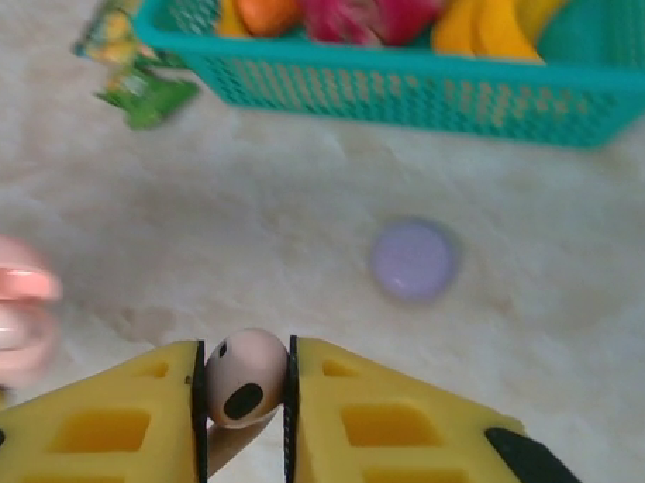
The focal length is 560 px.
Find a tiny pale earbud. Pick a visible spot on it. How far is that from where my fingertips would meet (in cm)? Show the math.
Where the fingertips would meet: pixel (247, 370), depth ~ 9.3 cm
Tiny pale earbud: pixel (248, 365), depth ~ 8.4 cm
Forward = object depth - fingertip depth = 8.4 - 9.3 = -0.9 cm
Right of the fingertips ~ 0.0 cm
Down from the fingertips ~ -0.4 cm
Total distance = sqrt(forward**2 + right**2 + down**2) = sqrt((-0.9)**2 + 0.0**2 + (-0.4)**2) = 1.0 cm
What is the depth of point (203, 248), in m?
0.387
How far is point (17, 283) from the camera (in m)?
0.172
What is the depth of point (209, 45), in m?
0.350
